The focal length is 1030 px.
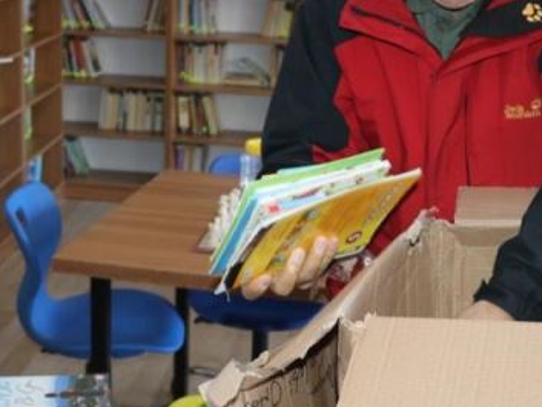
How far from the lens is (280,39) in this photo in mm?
6306

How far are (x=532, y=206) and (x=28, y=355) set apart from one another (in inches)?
128

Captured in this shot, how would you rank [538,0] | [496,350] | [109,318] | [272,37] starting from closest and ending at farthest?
1. [496,350]
2. [538,0]
3. [109,318]
4. [272,37]

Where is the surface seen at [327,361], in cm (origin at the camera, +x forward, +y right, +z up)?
(133, 7, -20)

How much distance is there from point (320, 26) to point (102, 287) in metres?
1.41

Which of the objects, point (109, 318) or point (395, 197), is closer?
point (395, 197)

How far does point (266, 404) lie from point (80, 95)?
5893 millimetres

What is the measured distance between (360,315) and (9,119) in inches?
176

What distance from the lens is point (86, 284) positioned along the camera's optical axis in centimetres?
522

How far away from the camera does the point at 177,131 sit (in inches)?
258

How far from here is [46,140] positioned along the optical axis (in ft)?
20.7

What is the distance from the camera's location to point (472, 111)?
1.76m

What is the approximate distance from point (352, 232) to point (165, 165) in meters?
5.08

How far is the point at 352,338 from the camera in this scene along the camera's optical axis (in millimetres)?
1075

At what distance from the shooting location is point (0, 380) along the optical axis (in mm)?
1767

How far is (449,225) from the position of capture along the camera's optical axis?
1.47 metres

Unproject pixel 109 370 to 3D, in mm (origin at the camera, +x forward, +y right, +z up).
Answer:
(3217, -501, -518)

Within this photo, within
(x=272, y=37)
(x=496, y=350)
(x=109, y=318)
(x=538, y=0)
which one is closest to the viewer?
(x=496, y=350)

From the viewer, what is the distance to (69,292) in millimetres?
5160

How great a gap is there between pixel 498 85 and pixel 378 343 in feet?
2.66

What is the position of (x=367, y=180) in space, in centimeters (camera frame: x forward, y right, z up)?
(154, 14, 3)

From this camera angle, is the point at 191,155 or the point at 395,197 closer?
the point at 395,197

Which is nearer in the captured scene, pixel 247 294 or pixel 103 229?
pixel 247 294
